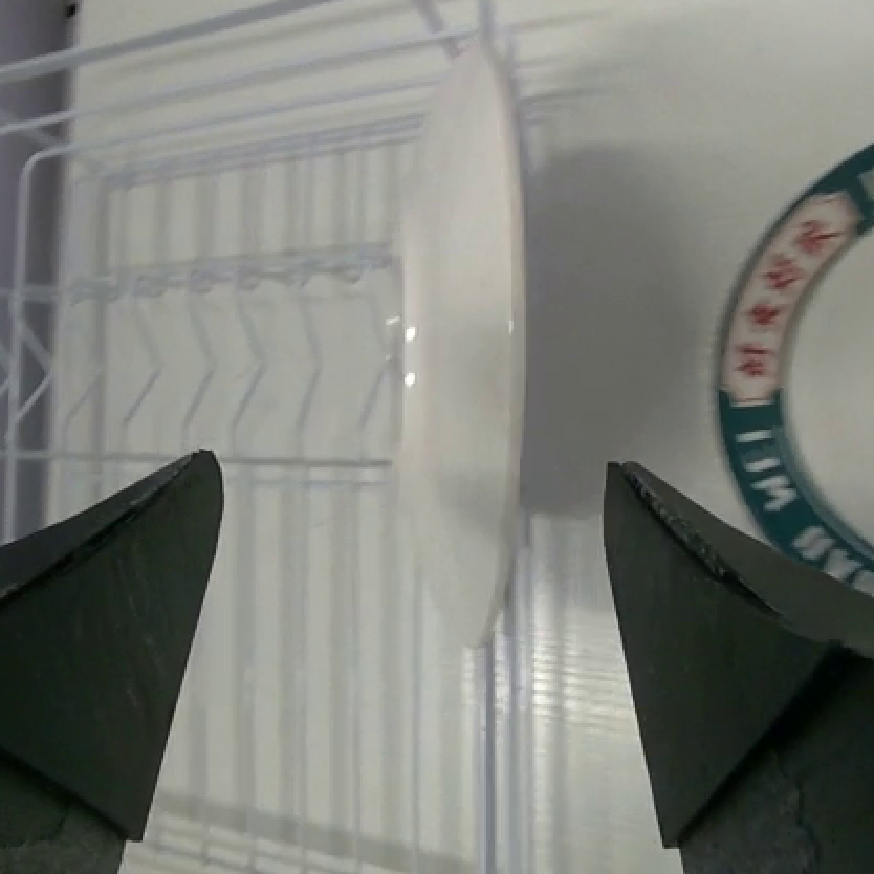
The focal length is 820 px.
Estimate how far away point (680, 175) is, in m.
0.352
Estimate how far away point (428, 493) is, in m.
0.219
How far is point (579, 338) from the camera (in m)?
0.367
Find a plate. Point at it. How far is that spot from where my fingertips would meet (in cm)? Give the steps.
Where the fingertips would meet: at (408, 474), depth ≈ 14.9 cm
Plate: at (460, 244), depth ≈ 20.3 cm
Ahead = object depth - fingertip depth = 20.3 - 14.9 = 5.4 cm
Right of the fingertips ≈ 1.1 cm
Down from the fingertips ≈ -5.0 cm
Straight-line distance = √(ahead² + right² + down²) = √(5.4² + 1.1² + (-5.0)²) = 7.4 cm
